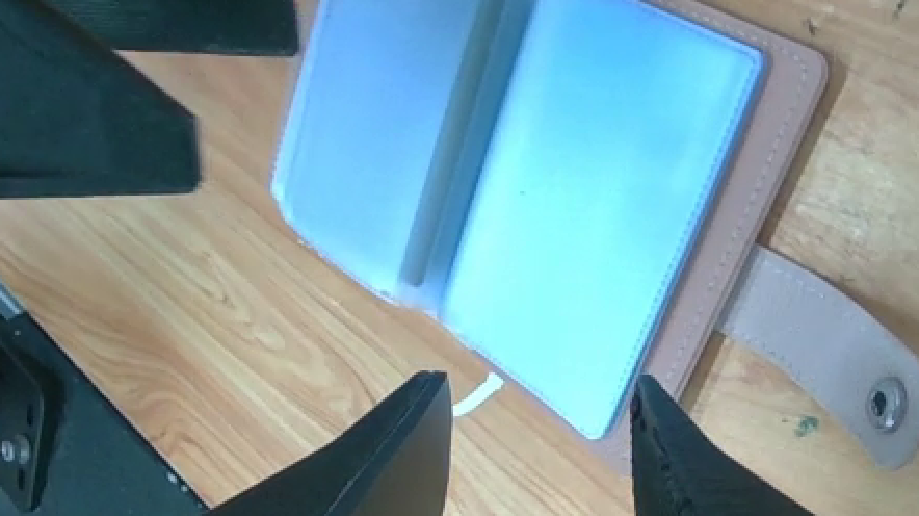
Tell me the gap between the fingertips and the card holder @ [547, 121]. (Unit: inches) Just the number.
3.5
